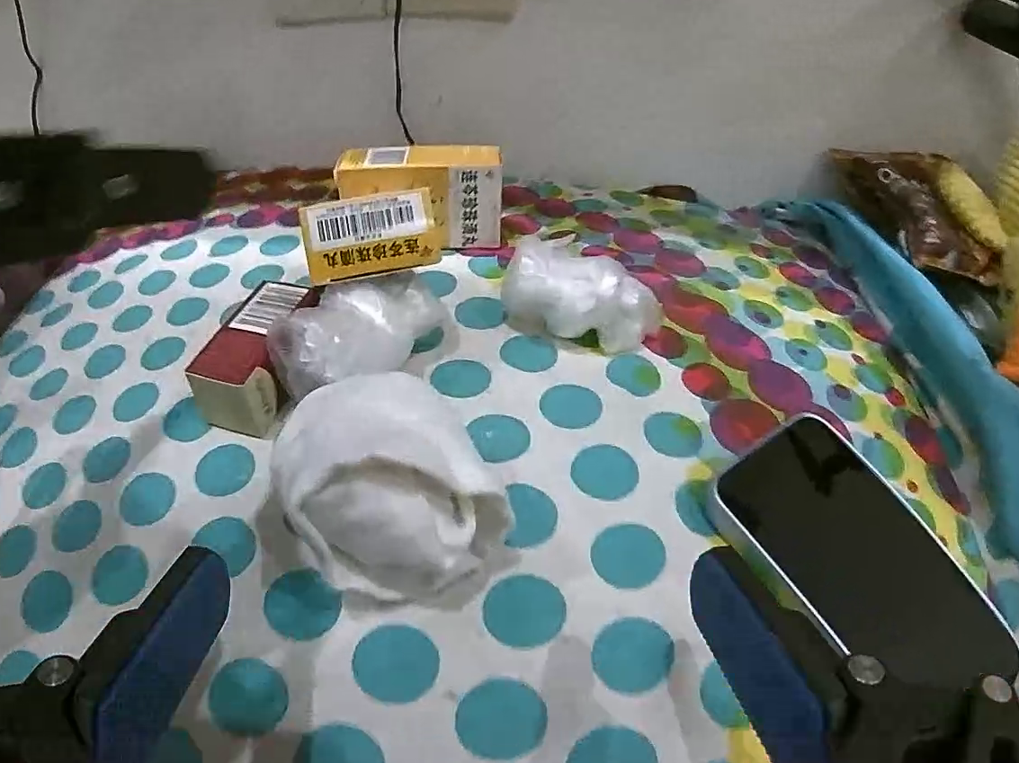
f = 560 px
Input: how long the yellow box at column 379, row 234 is, in cm?
Output: ~5.0 centimetres
Input: Is the phone at column 823, row 529 or is the yellow box at column 379, row 234 the farther one from the camera?
Output: the yellow box
